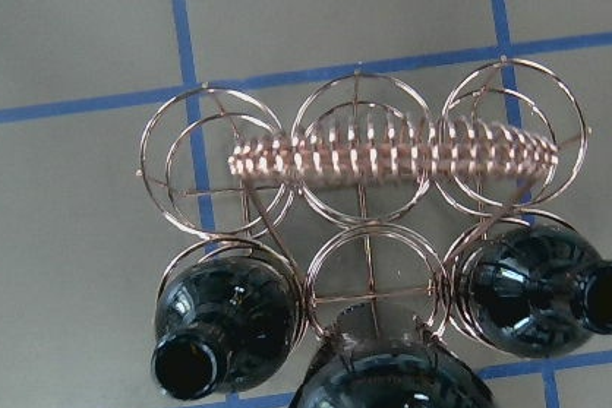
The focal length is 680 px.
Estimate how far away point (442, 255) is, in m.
0.508
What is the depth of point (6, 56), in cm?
50.3
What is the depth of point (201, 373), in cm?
25.4
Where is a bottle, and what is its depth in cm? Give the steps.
Location: (538, 290)
Edges: (523, 226), (572, 350)
Span in the image = √((572 − 523)² + (350 − 226)²) = 133 px
Actual span ≈ 6.8 cm
Depth = focal length × actual span ÷ span in the image = 680 × 6.8 ÷ 133 = 34.8 cm
